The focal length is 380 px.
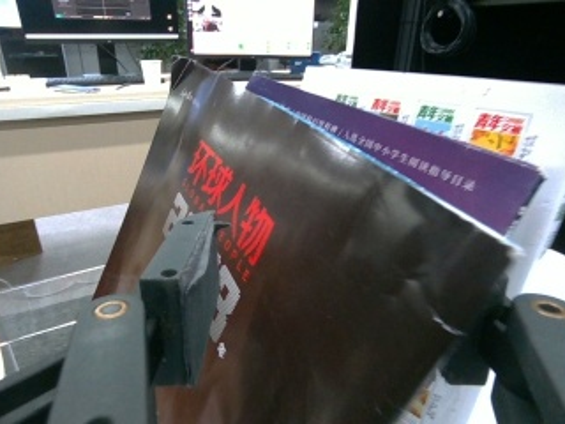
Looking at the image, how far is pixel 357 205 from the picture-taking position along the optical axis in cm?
8.8

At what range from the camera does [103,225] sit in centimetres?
199.5

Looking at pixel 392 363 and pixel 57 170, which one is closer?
pixel 392 363

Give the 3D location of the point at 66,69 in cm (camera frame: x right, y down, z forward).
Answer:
(-201.6, -132.5, 349.8)

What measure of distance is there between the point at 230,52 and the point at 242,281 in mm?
1849

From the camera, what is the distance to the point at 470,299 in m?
0.067

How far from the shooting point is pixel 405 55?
135.1 cm

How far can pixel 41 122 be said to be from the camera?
120.5 centimetres

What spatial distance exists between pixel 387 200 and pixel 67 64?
13.689 ft

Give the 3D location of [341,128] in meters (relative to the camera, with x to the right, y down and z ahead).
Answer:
(0.031, -0.044, 0.204)

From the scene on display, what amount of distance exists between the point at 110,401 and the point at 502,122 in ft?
0.655

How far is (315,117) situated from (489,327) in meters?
0.162

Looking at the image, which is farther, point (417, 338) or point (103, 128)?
point (103, 128)

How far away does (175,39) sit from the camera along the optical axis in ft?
5.667

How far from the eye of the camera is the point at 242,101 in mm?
172

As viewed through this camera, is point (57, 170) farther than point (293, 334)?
Yes

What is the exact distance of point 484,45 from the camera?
1202 millimetres

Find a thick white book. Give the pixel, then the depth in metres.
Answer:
(537, 124), 0.175 metres
